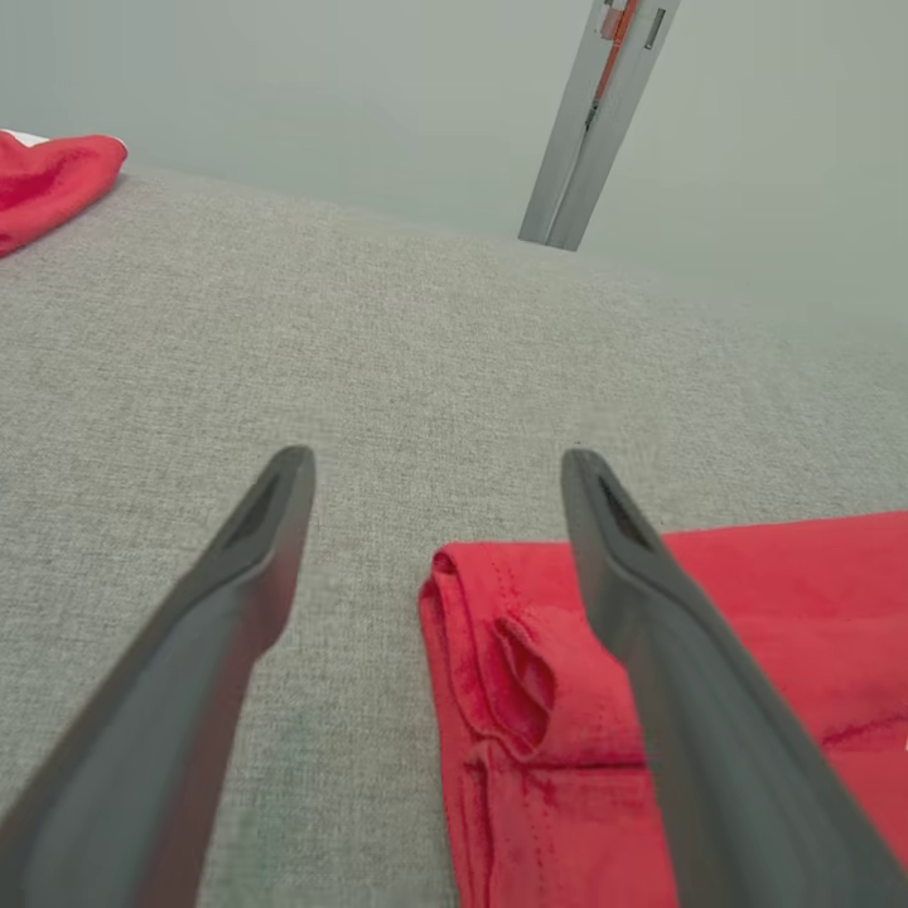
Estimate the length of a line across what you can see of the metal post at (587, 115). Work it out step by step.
Real span ≈ 7.8 cm
Opposite edges: (559, 106), (628, 130)
Apparent span = √((628 - 559)² + (130 - 106)²) = 73 px
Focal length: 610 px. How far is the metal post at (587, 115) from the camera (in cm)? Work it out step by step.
Depth = focal length · real span / apparent span = 610 · 7.8 / 73 = 65.2 cm
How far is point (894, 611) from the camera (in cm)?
20.5
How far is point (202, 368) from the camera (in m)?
0.23
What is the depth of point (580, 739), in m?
0.14
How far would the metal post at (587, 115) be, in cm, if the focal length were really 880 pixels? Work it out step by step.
Depth = focal length · real span / apparent span = 880 · 7.8 / 73 = 94.0 cm
